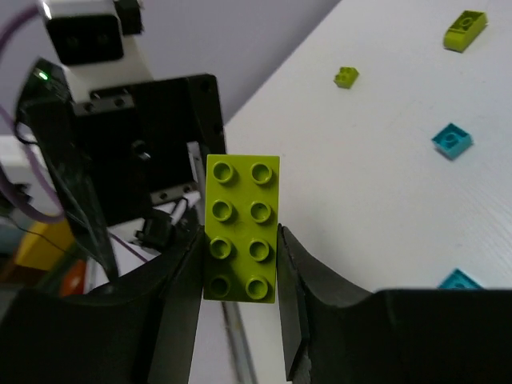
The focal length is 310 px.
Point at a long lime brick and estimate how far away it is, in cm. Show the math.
Pixel: (466, 28)
Edges: (454, 21), (474, 39)
Apparent size = √((474 − 454)² + (39 − 21)²) = 27 px
Actual size ≈ 3.9 cm
Distance from the camera = focal length × actual size ÷ apparent size = 310 × 3.9 ÷ 27 = 44.8 cm
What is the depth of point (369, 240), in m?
0.437
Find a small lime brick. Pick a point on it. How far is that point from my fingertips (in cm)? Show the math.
Where the fingertips would meet: at (242, 231), depth ≈ 14.9 cm
Small lime brick: at (346, 76), depth ≈ 56.4 cm
Forward = object depth − fingertip depth = 56.4 − 14.9 = 41.5 cm
Right of the fingertips ≈ 17.0 cm
Down from the fingertips ≈ -23.4 cm
Distance = √(forward² + right² + down²) = √(41.5² + 17.0² + (-23.4)²) = 50.6 cm
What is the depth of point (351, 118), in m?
0.545
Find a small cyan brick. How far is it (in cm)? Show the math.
Pixel: (452, 140)
Edges: (441, 152), (463, 130)
Apparent size = √((463 − 441)² + (152 − 130)²) = 31 px
Actual size ≈ 3.6 cm
Distance from the camera = focal length × actual size ÷ apparent size = 310 × 3.6 ÷ 31 = 36.0 cm
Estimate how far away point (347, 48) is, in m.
0.621
